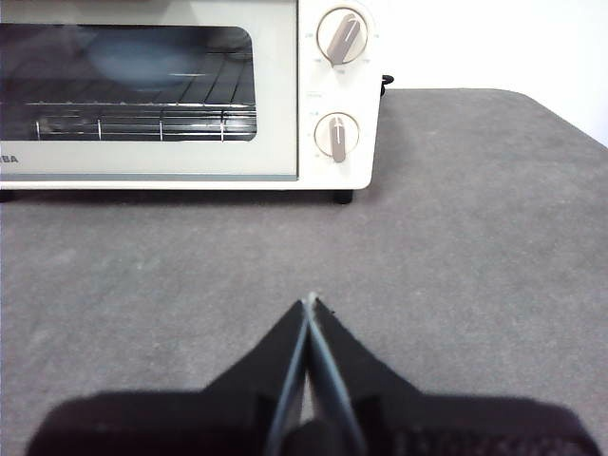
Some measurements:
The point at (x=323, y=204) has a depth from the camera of 16.3 inches.
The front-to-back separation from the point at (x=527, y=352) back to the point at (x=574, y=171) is 8.8 inches.
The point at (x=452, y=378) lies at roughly 10.0 inches from the camera.
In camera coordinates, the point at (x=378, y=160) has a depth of 19.9 inches.
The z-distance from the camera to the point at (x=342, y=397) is 3.2 inches.
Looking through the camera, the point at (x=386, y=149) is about 20.9 inches away.
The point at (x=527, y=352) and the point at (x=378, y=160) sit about 11.3 inches from each other.
